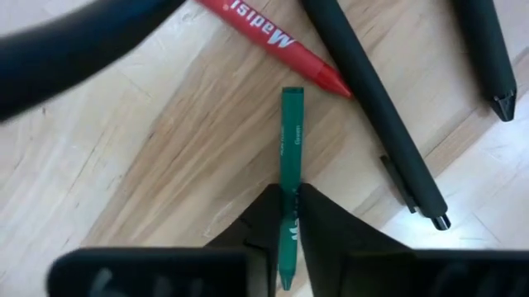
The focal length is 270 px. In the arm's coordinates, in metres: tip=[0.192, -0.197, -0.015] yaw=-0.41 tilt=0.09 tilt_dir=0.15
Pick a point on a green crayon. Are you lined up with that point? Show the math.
Green crayon: pixel (288, 157)
Spot straight below the gripper: (291, 197)
Error right in the image ≈ -0.002 m
Error up in the image ≈ 0.021 m
Image right, in the arm's axes = (cos(yaw), sin(yaw)) = (cos(-0.41), sin(-0.41)) = (0.917, -0.399)
Image up, in the arm's axes = (-sin(yaw), cos(yaw)) = (0.399, 0.917)
Move = error right × image right + error up × image up = -0.002 × (0.917, -0.399) + 0.021 × (0.399, 0.917) = (0.007, 0.020) m
Target = tip + move = (0.192, -0.197) + (0.007, 0.020) = (0.199, -0.177) m
Length of the move = √(0.007² + 0.020²) = 0.021 m
Lined up (within 0.02 m)? 0.021 ≥ 0.02, so no
